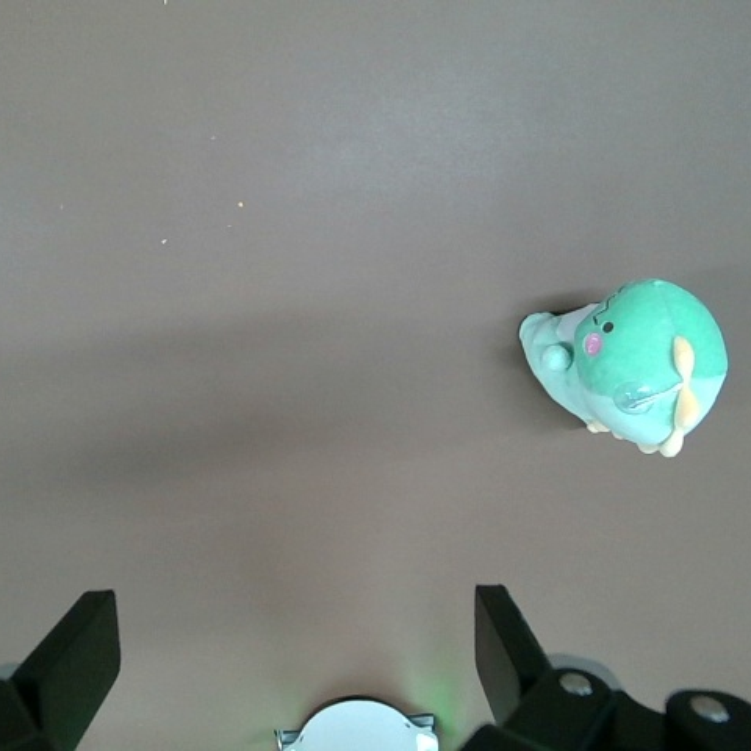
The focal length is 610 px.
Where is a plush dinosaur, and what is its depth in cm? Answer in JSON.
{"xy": [637, 363], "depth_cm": 42.9}
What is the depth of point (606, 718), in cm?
9.6
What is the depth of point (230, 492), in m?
0.635
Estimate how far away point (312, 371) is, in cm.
60.3
